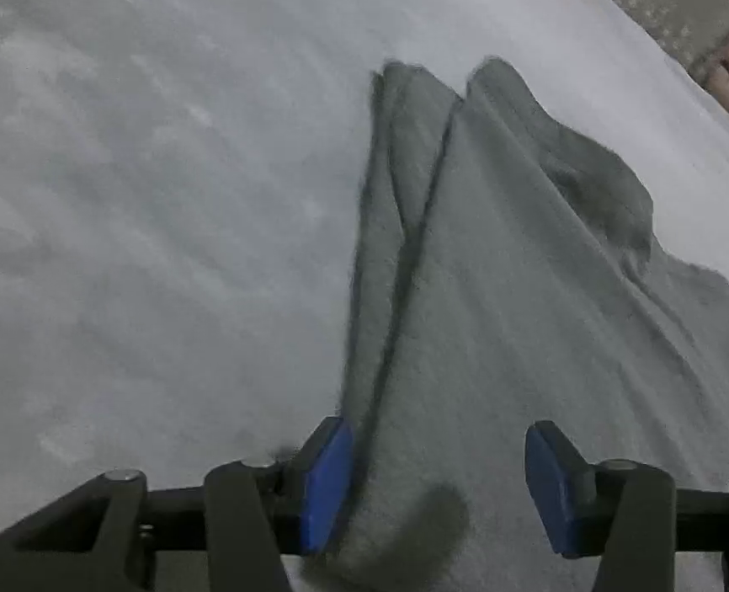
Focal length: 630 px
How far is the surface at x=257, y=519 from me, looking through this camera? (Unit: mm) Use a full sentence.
The z-distance from the camera to the surface at x=257, y=519 is 84 millimeters.
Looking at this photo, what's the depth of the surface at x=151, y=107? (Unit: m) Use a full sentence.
From the viewpoint of this photo, the surface at x=151, y=107 is 0.209 meters away.
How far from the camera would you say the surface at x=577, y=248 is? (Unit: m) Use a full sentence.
The depth of the surface at x=577, y=248 is 0.275 meters.
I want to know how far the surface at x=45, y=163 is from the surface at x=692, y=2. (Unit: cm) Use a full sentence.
The straight-line distance between the surface at x=45, y=163 and the surface at x=692, y=2 is 251.3 centimeters.
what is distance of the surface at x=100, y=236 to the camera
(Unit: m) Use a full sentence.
The distance between the lens and the surface at x=100, y=236 is 0.169 meters.
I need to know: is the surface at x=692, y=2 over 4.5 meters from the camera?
no
